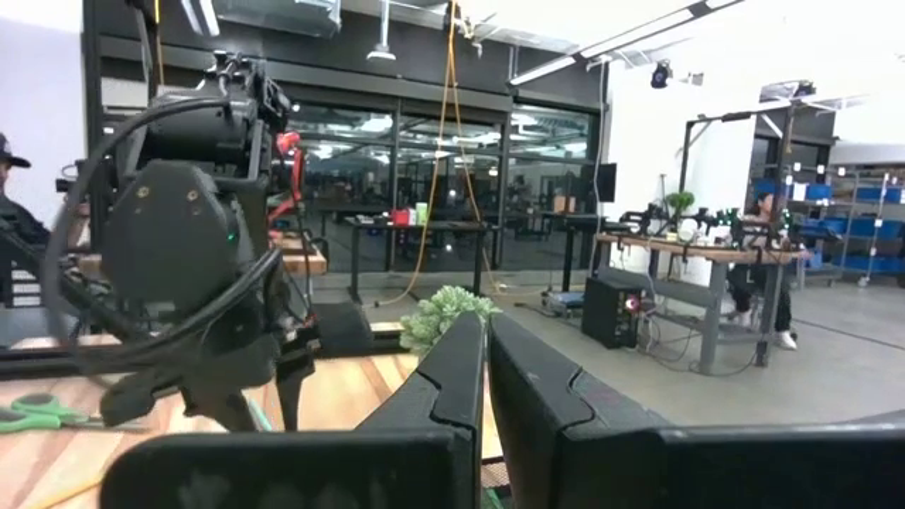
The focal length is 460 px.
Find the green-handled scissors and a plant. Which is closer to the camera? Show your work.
Green-handled scissors: pixel (36, 412), depth ≈ 50.5 cm
Plant: pixel (454, 301), depth ≈ 60.8 cm
Comparison: 50.5 < 60.8
Answer: green-handled scissors
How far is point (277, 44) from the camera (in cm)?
451.4
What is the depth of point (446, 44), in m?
5.013
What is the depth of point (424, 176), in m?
5.081
